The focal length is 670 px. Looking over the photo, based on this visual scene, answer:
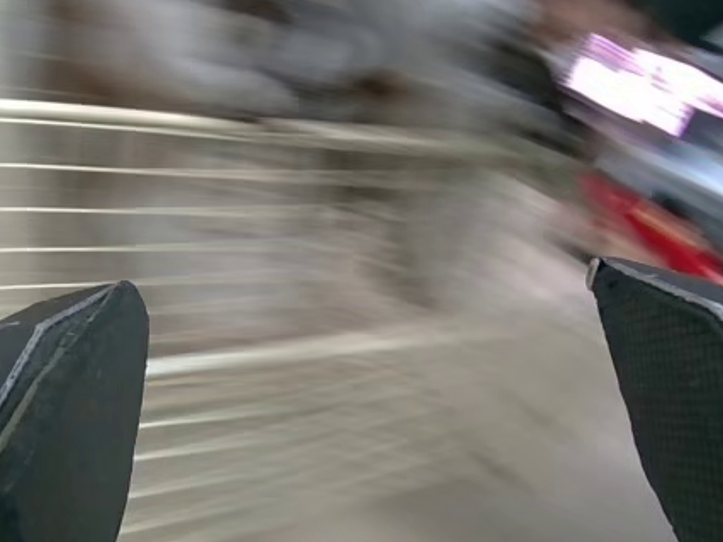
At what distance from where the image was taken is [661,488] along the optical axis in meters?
0.088

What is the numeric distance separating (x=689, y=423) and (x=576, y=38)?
20.7 cm

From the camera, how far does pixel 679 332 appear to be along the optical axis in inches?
3.19

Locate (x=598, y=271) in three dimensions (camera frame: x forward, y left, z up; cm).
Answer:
(10.7, -3.6, 0.0)

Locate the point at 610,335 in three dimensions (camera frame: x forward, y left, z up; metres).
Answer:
(0.102, -0.036, -0.009)

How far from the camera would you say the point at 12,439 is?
0.058 m

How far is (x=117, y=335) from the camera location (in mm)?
82

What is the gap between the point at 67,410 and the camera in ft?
0.216

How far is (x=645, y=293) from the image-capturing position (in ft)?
0.294

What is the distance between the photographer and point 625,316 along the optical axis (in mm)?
95

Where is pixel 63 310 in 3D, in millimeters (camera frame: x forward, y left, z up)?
(75, 35, -5)

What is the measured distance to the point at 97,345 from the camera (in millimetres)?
75

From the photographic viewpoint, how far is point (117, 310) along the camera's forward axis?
0.083m
